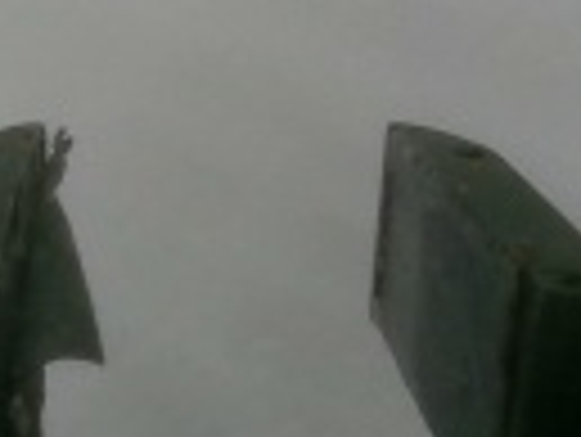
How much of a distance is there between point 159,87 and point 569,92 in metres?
0.073

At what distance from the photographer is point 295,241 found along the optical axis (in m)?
0.166

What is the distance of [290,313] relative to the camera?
0.530ft

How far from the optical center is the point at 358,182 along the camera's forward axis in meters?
0.171

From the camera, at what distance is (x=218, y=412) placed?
0.154 metres

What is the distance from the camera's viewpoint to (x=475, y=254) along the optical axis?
0.285ft

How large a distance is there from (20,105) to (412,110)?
0.227ft

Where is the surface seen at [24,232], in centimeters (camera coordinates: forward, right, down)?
(8.6, -2.4, 0.1)

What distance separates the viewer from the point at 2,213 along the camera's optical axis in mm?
82

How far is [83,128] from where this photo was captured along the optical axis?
0.547ft

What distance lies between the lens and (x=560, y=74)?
18.5cm

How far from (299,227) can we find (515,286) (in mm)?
88

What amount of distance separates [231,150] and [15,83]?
40mm

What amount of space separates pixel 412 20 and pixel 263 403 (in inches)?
2.99

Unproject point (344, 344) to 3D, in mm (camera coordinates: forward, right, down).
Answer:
(161, 8, 20)

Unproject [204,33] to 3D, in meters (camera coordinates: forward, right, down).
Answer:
(0.177, -0.016, -0.034)

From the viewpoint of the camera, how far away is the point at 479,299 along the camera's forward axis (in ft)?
0.281

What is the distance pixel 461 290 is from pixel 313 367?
0.238ft
